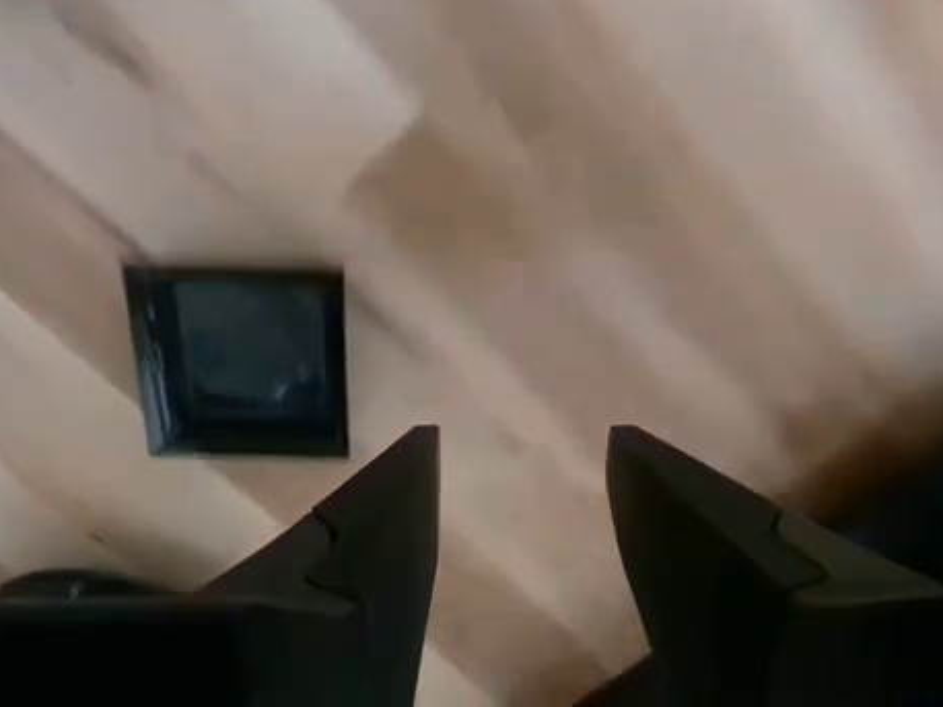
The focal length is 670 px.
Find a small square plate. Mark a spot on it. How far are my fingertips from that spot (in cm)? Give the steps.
Where the fingertips would meet: pixel (534, 449), depth ~ 10.9 cm
Small square plate: pixel (243, 361), depth ~ 21.6 cm
Forward = object depth - fingertip depth = 21.6 - 10.9 = 10.7 cm
Right of the fingertips ~ -8.4 cm
Down from the fingertips ~ -1.0 cm
Straight-line distance = sqrt(forward**2 + right**2 + down**2) = sqrt(10.7**2 + (-8.4)**2 + (-1.0)**2) = 13.6 cm
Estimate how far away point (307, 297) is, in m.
0.21
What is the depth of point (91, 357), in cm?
21.5
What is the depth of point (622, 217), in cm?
20.0
